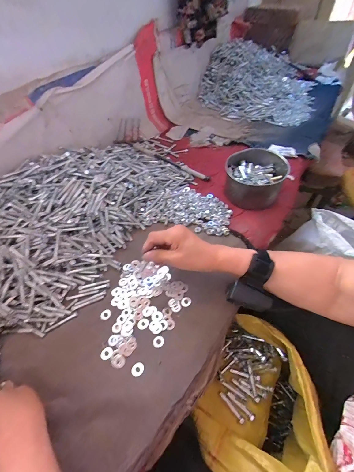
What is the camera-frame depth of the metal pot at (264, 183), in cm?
54.2
